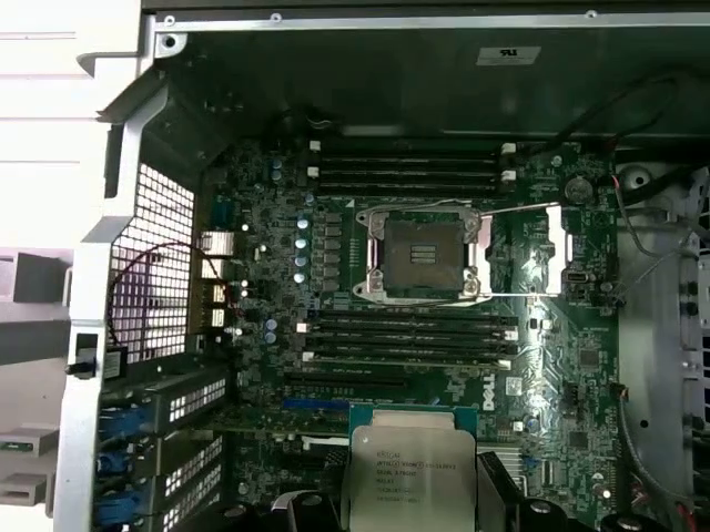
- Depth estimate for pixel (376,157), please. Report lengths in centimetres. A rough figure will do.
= 34
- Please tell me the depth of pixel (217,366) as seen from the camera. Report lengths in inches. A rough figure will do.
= 12
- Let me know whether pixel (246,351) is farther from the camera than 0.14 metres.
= Yes.
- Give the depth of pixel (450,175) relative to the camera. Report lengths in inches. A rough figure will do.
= 13
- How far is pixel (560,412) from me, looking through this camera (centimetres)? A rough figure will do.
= 31
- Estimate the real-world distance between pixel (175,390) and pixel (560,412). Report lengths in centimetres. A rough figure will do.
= 26
